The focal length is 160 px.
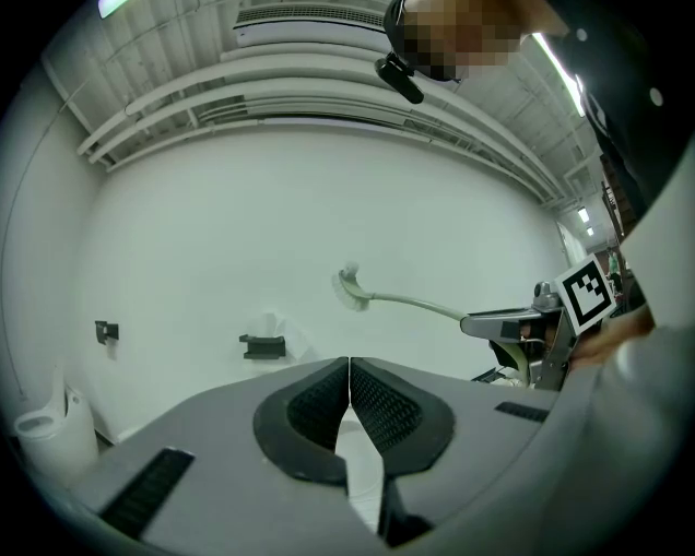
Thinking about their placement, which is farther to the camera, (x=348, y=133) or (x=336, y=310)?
(x=348, y=133)

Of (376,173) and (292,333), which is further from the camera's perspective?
(376,173)

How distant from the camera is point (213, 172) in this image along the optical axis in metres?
0.774

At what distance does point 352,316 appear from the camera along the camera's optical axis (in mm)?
771

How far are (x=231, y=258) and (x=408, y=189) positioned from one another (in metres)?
1.138

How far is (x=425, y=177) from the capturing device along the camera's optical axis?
3.474ft

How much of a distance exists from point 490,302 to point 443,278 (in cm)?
49.0

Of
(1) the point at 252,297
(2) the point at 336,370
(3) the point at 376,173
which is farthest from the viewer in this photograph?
(3) the point at 376,173

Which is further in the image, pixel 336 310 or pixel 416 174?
pixel 416 174

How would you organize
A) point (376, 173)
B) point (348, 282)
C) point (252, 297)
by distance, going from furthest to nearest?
point (376, 173)
point (252, 297)
point (348, 282)

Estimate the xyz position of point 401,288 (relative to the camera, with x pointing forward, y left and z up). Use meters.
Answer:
(0.846, -0.286, -0.058)

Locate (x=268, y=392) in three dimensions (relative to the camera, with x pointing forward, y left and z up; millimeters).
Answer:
(64, 37, -54)

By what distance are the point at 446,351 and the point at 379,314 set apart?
485 mm

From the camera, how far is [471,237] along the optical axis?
3.403 feet

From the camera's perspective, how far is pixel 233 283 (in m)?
0.691

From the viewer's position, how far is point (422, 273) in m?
0.889

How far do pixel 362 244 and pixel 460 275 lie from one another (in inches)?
26.95

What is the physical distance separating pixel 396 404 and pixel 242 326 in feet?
2.631

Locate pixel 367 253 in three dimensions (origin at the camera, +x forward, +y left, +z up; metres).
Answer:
(0.845, -0.105, 0.125)

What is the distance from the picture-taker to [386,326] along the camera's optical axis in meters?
0.794

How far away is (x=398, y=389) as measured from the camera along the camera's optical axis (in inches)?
2.63

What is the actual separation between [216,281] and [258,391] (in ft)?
2.791

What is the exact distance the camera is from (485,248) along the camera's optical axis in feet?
3.461
